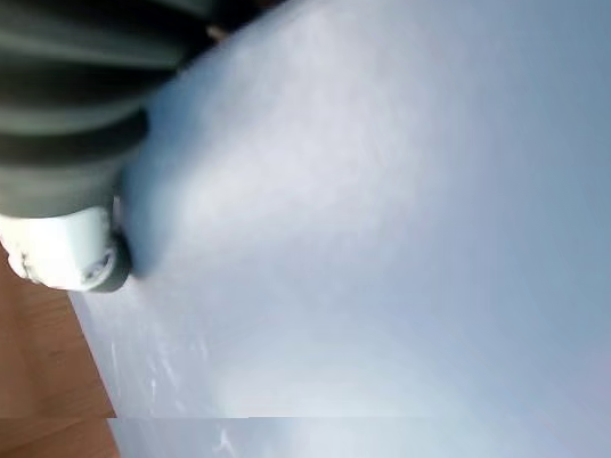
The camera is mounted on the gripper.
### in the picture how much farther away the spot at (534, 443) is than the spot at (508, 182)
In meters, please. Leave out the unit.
0.023

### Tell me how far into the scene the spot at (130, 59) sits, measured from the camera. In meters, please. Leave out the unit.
0.065

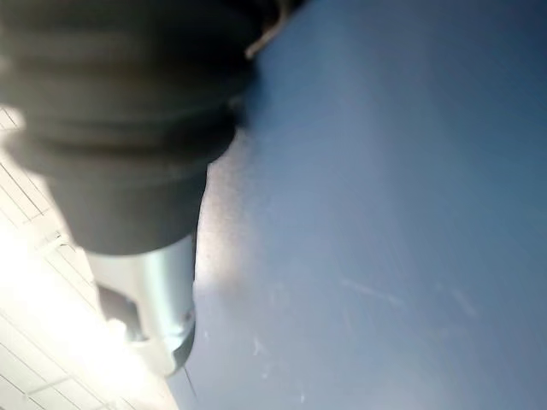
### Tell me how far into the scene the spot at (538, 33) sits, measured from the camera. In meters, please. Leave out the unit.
0.065

